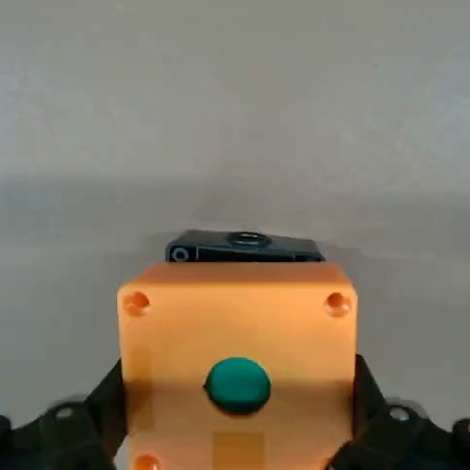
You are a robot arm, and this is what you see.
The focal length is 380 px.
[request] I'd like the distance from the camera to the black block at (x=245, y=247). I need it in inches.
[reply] 6.7in
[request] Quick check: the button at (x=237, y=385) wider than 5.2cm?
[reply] No
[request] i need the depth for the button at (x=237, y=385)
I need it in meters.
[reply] 0.126m
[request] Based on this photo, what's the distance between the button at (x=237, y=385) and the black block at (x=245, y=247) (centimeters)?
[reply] 6.3cm
